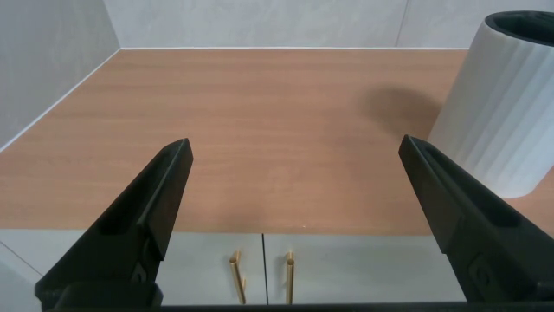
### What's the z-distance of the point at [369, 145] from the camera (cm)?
42.5 cm

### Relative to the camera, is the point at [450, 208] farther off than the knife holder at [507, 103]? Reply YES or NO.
NO

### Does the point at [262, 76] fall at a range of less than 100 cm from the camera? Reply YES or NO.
YES

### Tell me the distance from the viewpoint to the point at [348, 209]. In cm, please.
32.9 cm

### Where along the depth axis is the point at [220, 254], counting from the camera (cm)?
35.0 cm

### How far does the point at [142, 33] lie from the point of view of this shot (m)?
0.716 m

